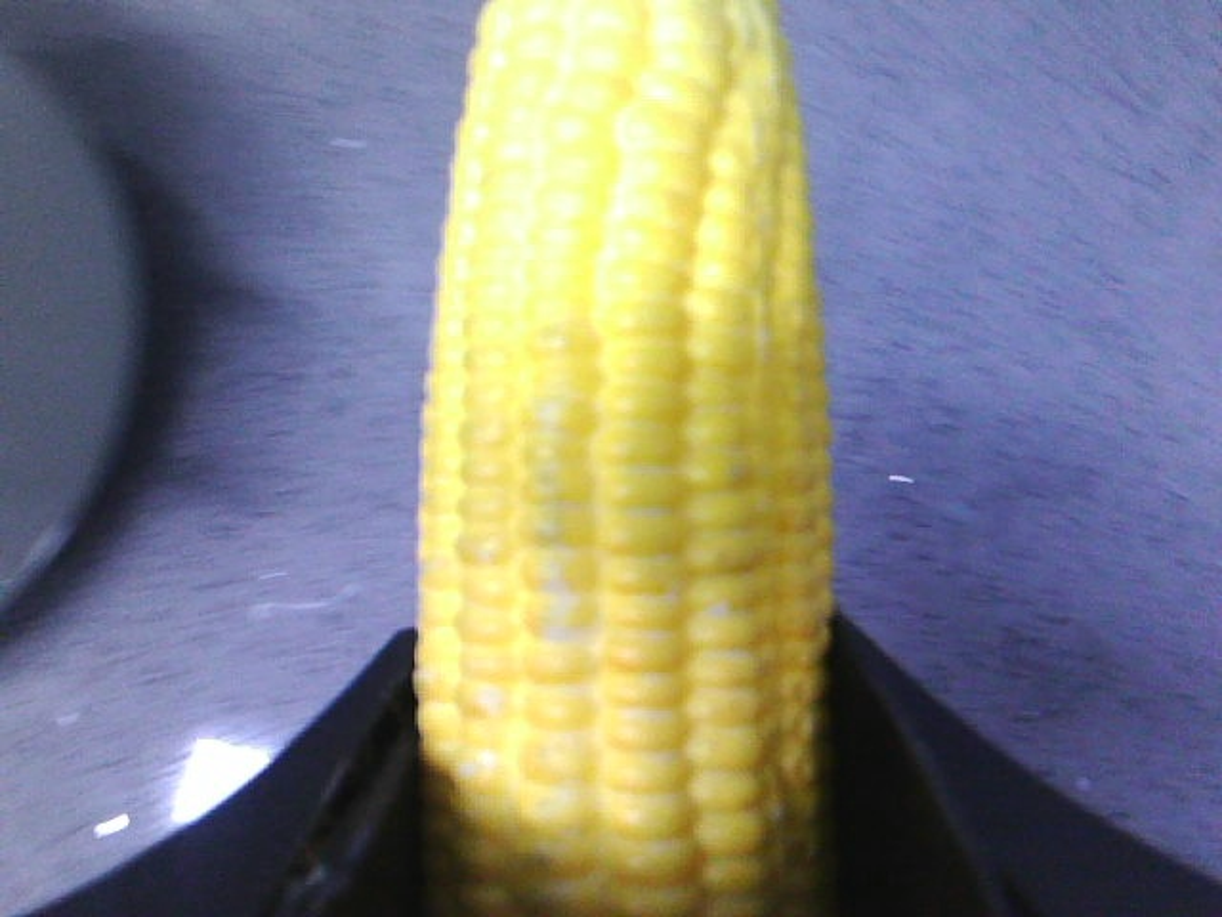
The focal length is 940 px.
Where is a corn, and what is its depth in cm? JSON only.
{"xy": [629, 480], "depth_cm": 8.3}
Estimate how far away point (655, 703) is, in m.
0.081
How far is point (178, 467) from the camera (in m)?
0.308
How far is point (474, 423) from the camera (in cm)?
8.7
